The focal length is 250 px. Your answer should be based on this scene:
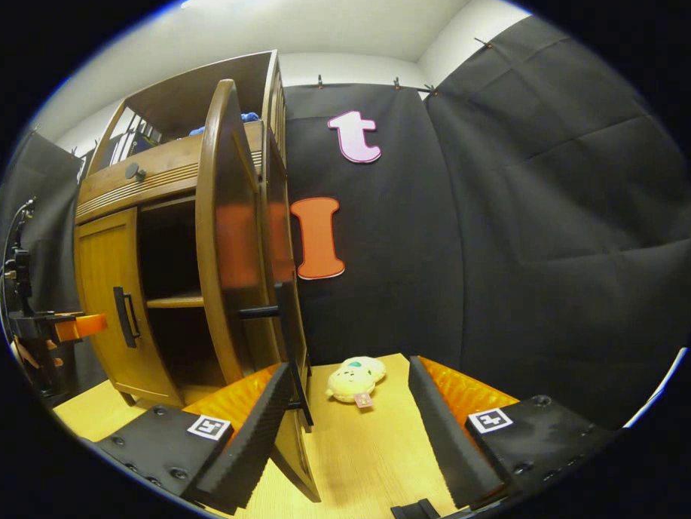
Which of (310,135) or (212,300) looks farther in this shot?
(310,135)

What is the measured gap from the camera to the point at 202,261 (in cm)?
11.5

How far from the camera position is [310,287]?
0.90 meters

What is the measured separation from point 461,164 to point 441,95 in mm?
494

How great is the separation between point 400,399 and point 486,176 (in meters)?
0.90

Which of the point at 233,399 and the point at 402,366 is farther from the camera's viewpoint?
the point at 402,366

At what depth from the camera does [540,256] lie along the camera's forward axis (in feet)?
1.81

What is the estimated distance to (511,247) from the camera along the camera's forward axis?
66.7 centimetres

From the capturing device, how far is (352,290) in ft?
2.99

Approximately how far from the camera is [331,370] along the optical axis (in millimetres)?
793

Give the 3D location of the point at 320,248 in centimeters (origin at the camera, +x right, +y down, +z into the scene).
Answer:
(-9.3, -4.6, 89.7)

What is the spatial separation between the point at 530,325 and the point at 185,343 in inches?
47.32

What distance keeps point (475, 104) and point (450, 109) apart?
16.7 cm

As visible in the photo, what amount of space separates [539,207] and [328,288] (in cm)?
81.1

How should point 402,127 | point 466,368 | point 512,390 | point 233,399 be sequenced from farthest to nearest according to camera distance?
point 402,127, point 466,368, point 512,390, point 233,399

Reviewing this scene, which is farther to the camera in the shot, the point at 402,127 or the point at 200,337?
the point at 402,127

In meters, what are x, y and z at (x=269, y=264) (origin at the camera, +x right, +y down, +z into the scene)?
(-0.132, 0.010, 0.402)

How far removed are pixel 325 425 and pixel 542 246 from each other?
81.9 cm

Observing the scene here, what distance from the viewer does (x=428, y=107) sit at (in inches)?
38.83

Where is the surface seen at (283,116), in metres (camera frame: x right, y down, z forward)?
(-0.251, -0.660, 0.796)

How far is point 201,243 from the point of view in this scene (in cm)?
11.5

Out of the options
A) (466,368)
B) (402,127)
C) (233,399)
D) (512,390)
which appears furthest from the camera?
(402,127)

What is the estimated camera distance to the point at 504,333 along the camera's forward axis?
67.2cm
